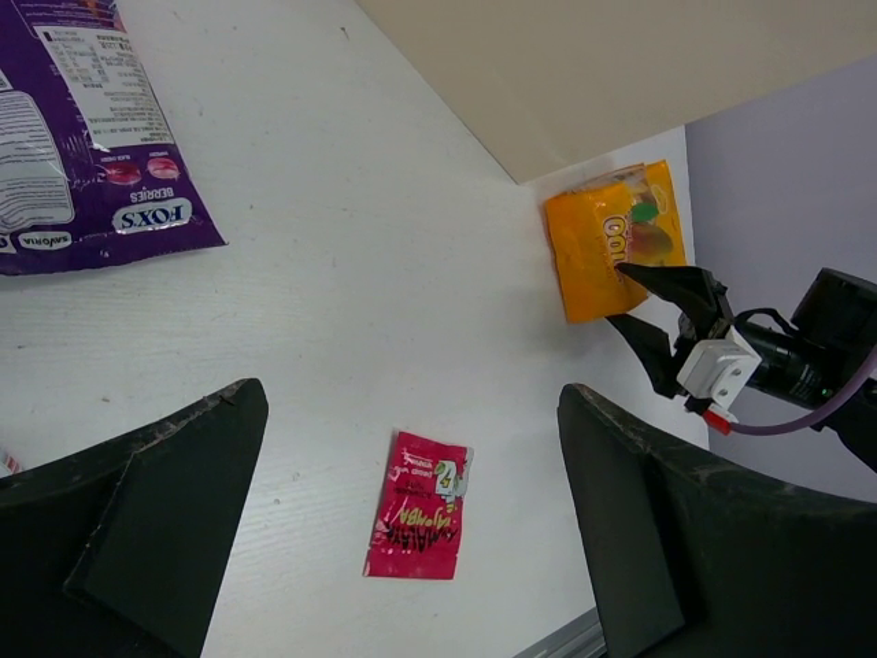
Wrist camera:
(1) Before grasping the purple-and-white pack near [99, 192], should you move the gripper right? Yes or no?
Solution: No
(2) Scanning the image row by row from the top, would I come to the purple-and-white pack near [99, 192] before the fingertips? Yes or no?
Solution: Yes
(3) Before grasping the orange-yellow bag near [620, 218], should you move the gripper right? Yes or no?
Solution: Yes
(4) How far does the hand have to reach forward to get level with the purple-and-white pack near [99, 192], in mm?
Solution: 141 millimetres
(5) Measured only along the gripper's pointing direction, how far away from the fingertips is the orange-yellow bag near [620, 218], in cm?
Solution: 34.5 centimetres
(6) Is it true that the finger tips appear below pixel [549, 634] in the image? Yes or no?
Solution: No
